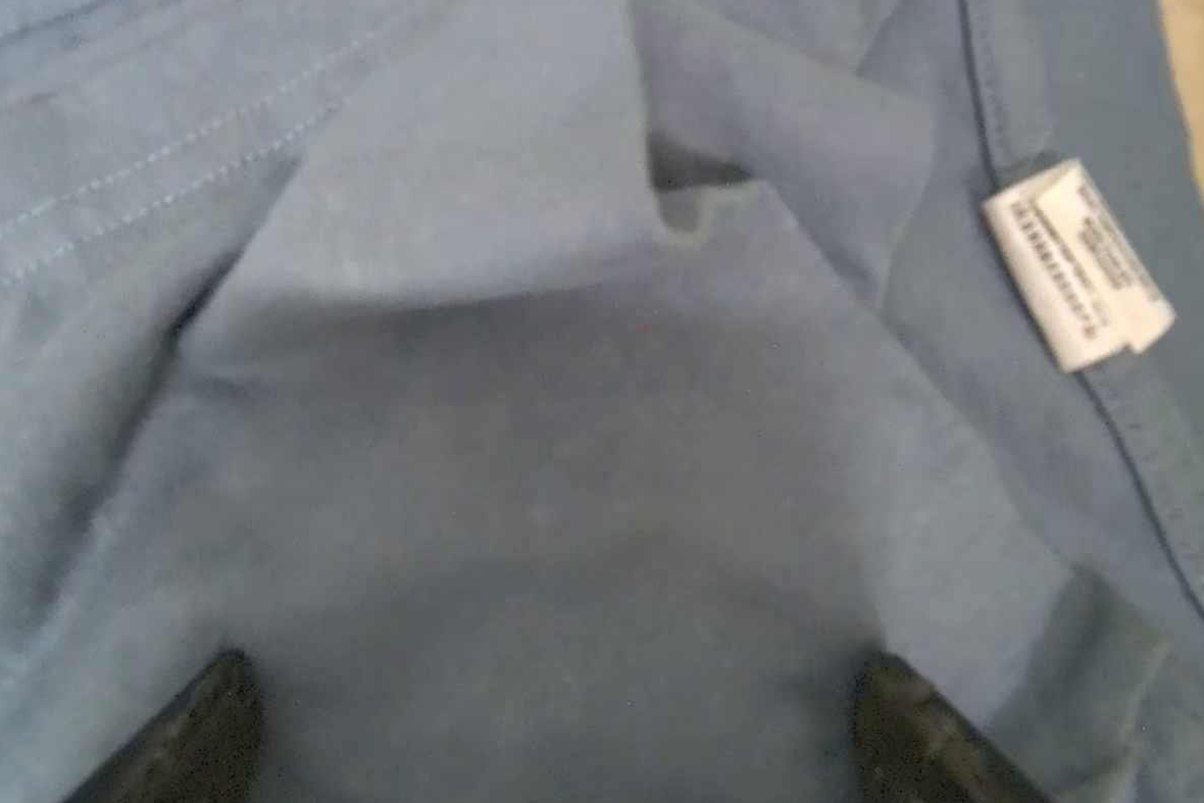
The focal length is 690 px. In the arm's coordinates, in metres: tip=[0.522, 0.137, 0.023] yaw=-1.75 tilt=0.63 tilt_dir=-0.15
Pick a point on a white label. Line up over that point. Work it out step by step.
White label: at (1097, 304)
Spot straight below the gripper: (550, 719)
Gap right in the image ≈ 0.080 m
Gap up in the image ≈ 0.054 m
Image right, in the arm's axes = (cos(yaw), sin(yaw)) = (cos(-1.75), sin(-1.75)) = (-0.178, -0.984)
Image up, in the arm's axes = (-sin(yaw), cos(yaw)) = (0.984, -0.178)
Move = gap right * image right + gap up * image up = 0.080 * (-0.178, -0.984) + 0.054 * (0.984, -0.178) = (0.039, -0.088) m
Goal = tip + move = (0.522, 0.137) + (0.039, -0.088) = (0.561, 0.049) m
Distance to move = sqrt(0.039^2 + (-0.088)^2) = 0.096 m
Lined up before moving (within 0.02 m)? 0.096 >= 0.02, so no
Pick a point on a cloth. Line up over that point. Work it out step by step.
Cloth: at (288, 207)
Spot straight below the gripper: (550, 719)
Gap right in the image ≈ -0.035 m
Gap up in the image ≈ 0.065 m
Image right, in the arm's axes = (cos(yaw), sin(yaw)) = (cos(-1.75), sin(-1.75)) = (-0.178, -0.984)
Image up, in the arm's axes = (-sin(yaw), cos(yaw)) = (0.984, -0.178)
Move = gap right * image right + gap up * image up = -0.035 * (-0.178, -0.984) + 0.065 * (0.984, -0.178) = (0.070, 0.023) m
Goal = tip + move = (0.522, 0.137) + (0.070, 0.023) = (0.592, 0.160) m
Distance to move = sqrt(0.070^2 + 0.023^2) = 0.074 m
Lined up before moving (within 0.02 m)? 0.074 >= 0.02, so no
